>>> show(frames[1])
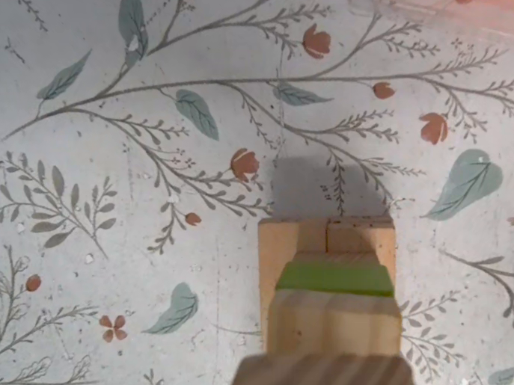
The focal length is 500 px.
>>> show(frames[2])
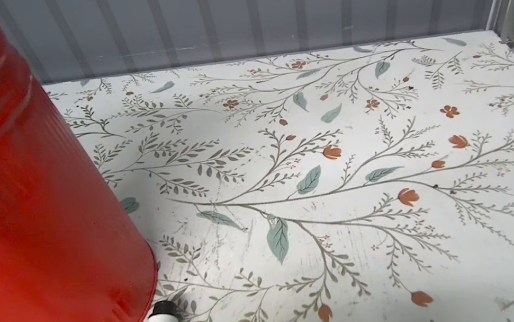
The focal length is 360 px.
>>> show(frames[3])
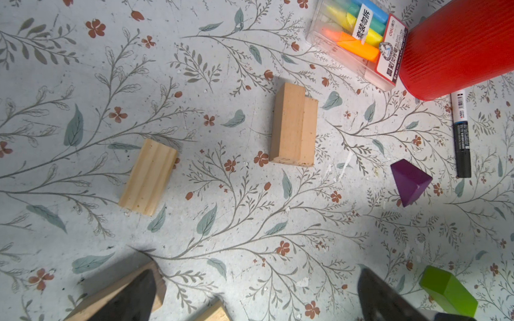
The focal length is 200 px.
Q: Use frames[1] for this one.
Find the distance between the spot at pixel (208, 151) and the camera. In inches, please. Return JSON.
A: {"result_in": 8.4}
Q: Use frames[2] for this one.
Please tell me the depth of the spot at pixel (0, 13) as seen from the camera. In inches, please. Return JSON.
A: {"result_in": 18.5}
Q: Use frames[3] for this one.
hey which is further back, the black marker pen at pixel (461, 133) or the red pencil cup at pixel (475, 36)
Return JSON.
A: {"result": "black marker pen"}
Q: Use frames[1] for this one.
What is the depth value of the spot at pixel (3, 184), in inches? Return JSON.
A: {"result_in": 9.0}
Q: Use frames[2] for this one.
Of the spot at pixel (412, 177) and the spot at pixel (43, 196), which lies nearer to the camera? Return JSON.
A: {"result": "spot at pixel (43, 196)"}
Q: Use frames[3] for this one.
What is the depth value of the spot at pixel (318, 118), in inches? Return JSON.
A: {"result_in": 10.2}
